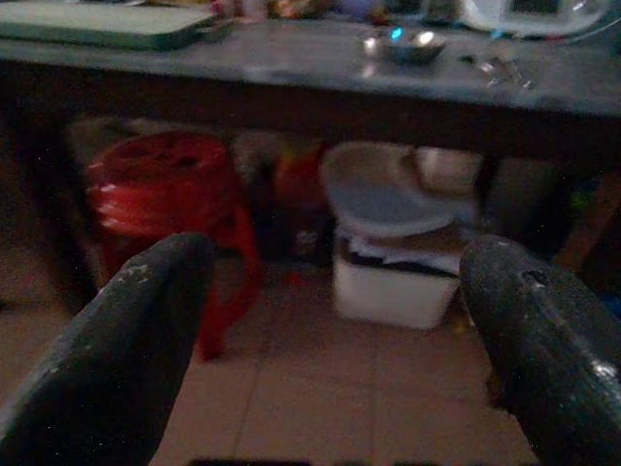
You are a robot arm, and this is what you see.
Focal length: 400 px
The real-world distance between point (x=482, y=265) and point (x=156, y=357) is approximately 73 millimetres.
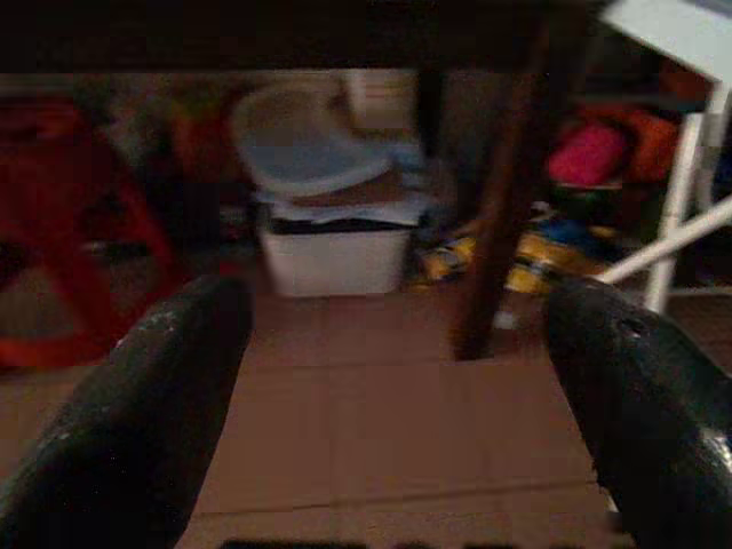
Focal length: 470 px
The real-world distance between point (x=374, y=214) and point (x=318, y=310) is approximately 257 millimetres.
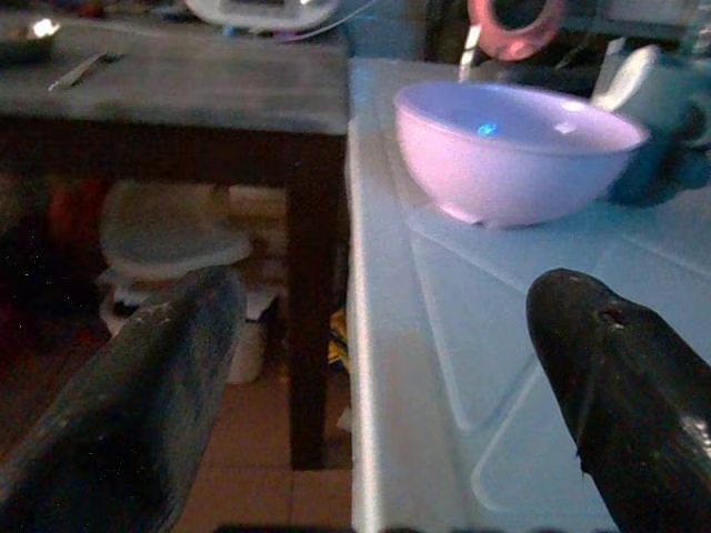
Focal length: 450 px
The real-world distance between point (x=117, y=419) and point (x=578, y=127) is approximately 328 millimetres.
